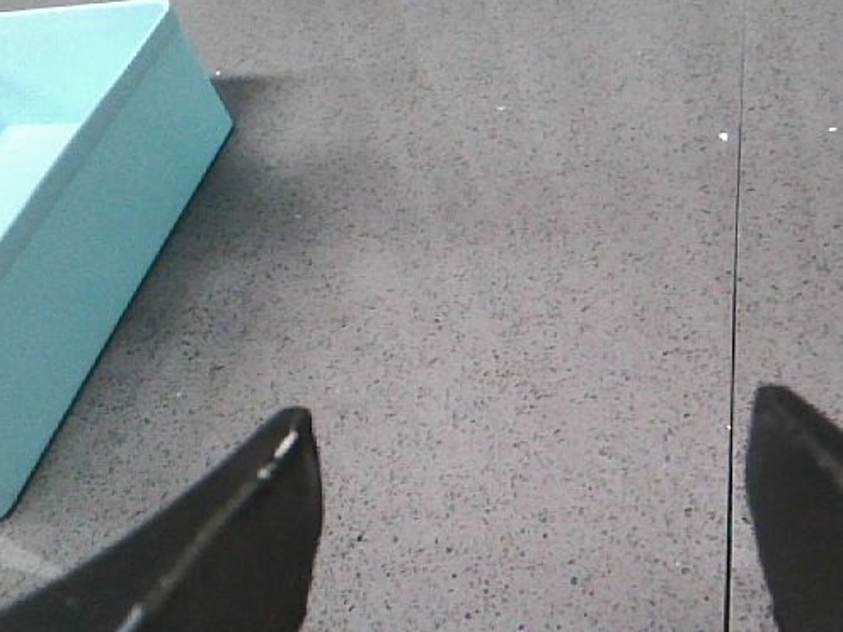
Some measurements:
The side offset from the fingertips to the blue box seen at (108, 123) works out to 24.2 cm left.
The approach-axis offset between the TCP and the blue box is 37.1 cm.
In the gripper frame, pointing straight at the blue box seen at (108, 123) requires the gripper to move down.
